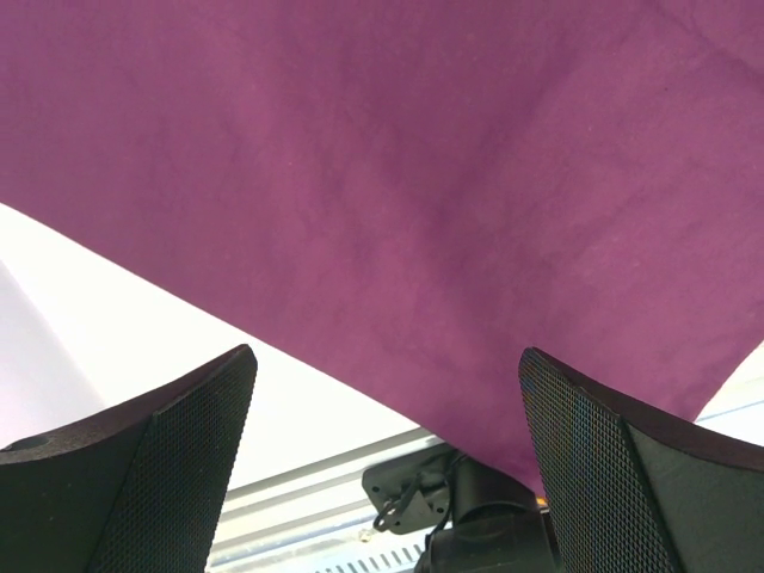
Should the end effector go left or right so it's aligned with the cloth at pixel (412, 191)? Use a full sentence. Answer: Compared with the jaws, the cloth is off to the right.
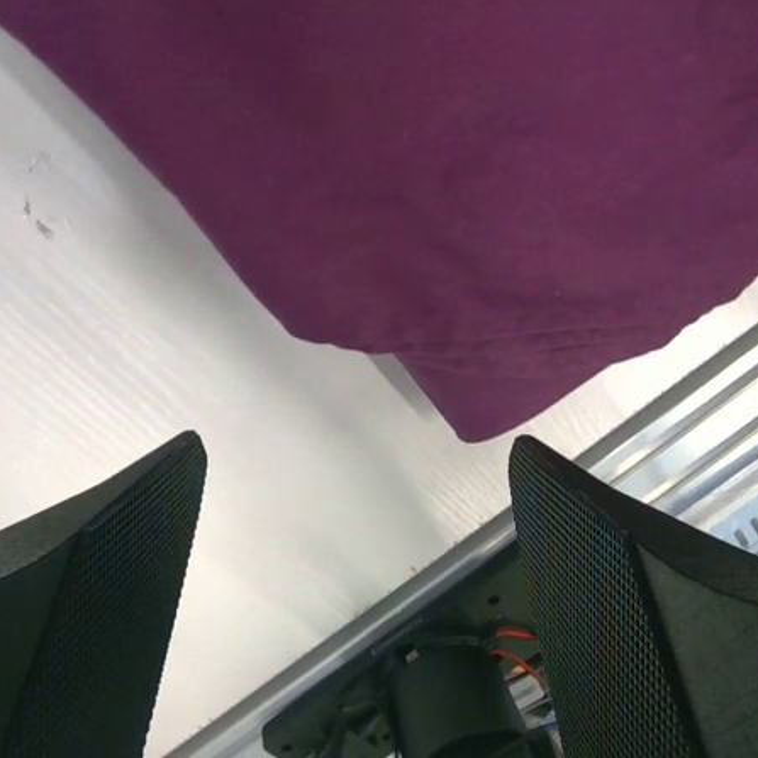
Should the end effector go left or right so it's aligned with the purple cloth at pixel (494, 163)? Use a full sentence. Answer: Compared with the jaws, the purple cloth is off to the right.
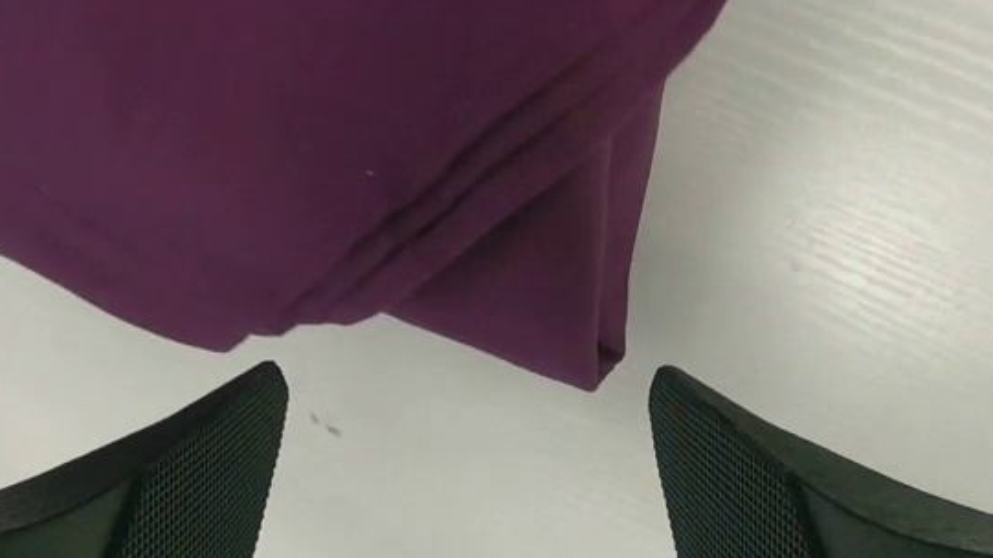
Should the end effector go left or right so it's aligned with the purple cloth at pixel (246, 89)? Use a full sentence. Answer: Compared with the jaws, the purple cloth is off to the left.
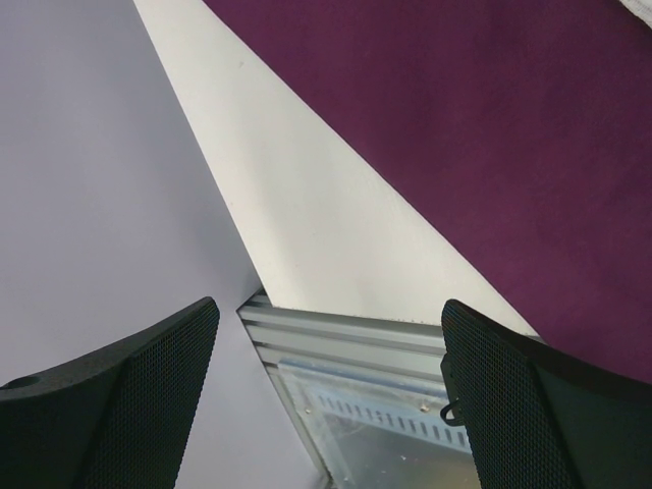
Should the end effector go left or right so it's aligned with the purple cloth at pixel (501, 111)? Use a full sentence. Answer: Compared with the jaws, the purple cloth is off to the right.
